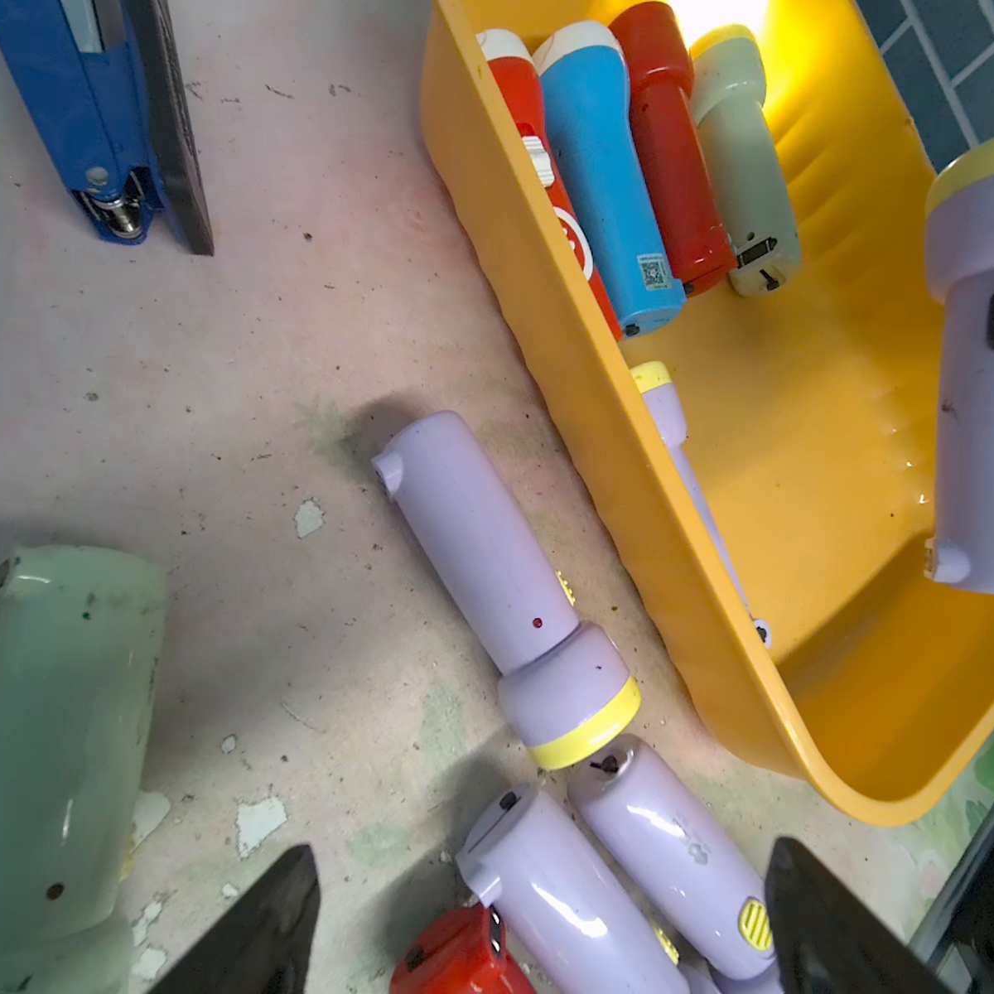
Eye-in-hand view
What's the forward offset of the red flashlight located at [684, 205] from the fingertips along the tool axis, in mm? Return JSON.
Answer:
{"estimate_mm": 221}
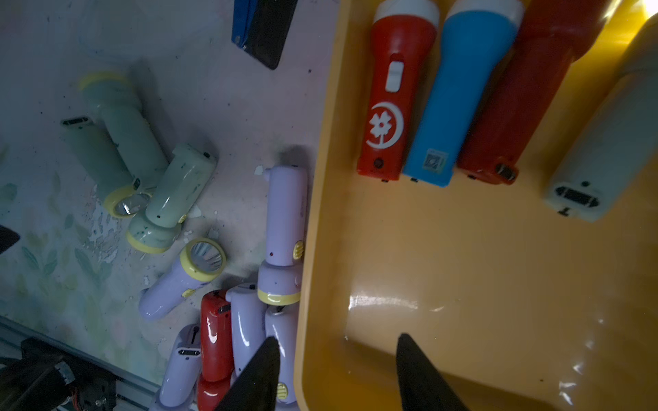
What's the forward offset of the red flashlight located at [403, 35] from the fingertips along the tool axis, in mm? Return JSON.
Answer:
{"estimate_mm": 135}
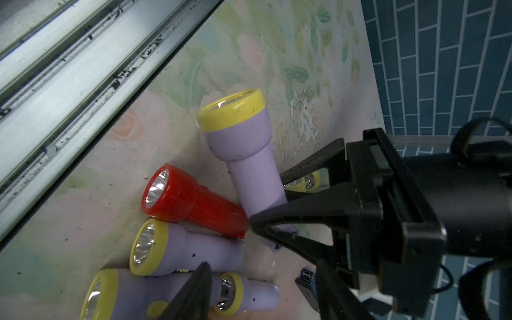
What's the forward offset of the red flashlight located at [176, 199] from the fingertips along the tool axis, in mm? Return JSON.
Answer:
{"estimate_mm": 68}
